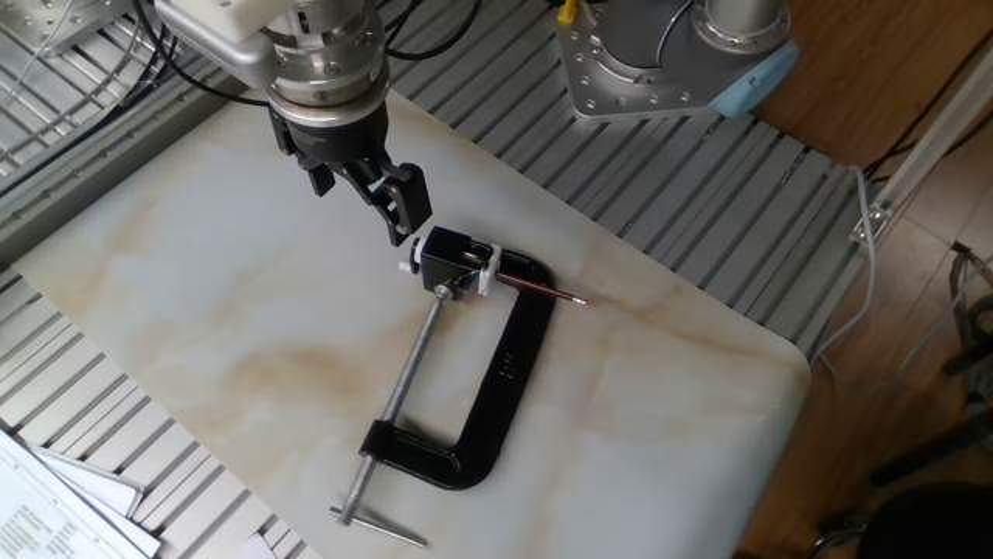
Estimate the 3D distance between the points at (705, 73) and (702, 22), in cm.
6.5
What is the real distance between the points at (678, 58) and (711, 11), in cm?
9.1
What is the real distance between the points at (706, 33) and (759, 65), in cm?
7.5
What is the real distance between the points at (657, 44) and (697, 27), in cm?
7.8
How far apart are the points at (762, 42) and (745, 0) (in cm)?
6.8
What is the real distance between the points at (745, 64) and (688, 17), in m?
0.10
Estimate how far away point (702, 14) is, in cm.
84.4
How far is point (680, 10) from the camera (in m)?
0.89
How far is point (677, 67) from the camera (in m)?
0.92
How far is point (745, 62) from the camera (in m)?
0.84
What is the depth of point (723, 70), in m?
0.86
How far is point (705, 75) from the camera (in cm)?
88.4
